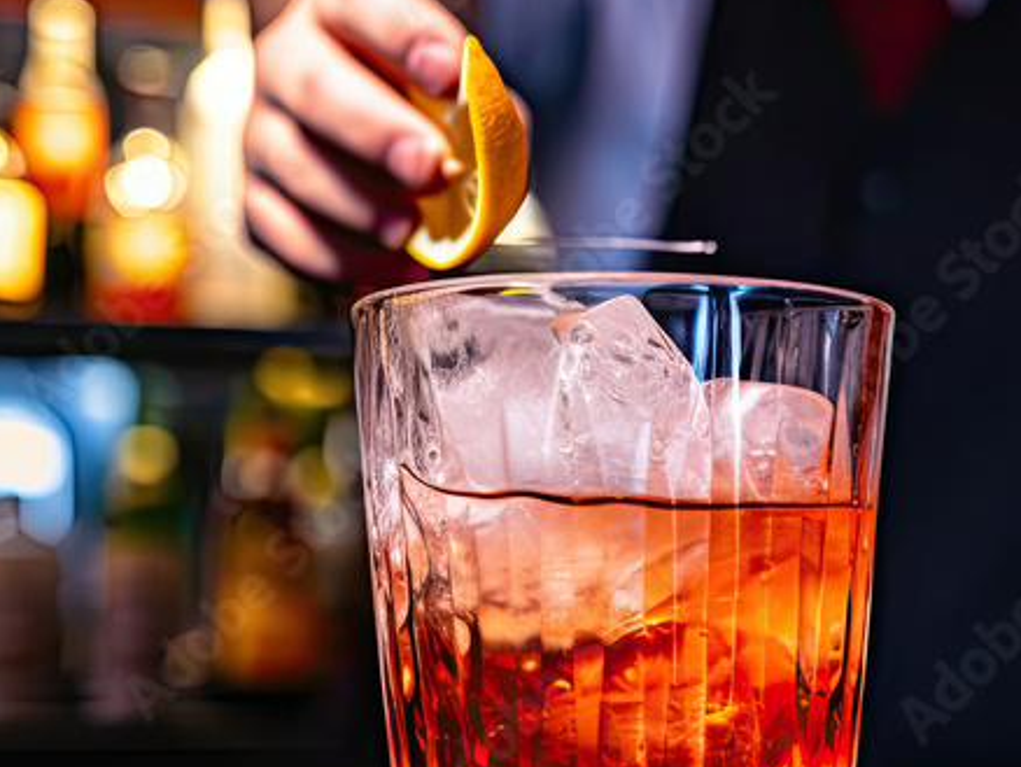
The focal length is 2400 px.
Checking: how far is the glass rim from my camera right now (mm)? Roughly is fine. approximately 397 millimeters
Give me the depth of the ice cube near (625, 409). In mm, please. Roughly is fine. approximately 406 millimeters
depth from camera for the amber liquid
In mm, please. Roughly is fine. approximately 412 millimeters
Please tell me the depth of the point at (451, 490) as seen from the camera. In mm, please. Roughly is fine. approximately 413 millimeters
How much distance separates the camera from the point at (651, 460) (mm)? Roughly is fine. approximately 407 millimeters
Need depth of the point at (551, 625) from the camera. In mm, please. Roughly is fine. approximately 410 millimeters
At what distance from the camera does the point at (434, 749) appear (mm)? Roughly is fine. approximately 421 millimeters
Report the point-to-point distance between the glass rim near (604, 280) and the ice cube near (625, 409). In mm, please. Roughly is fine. approximately 23 millimeters
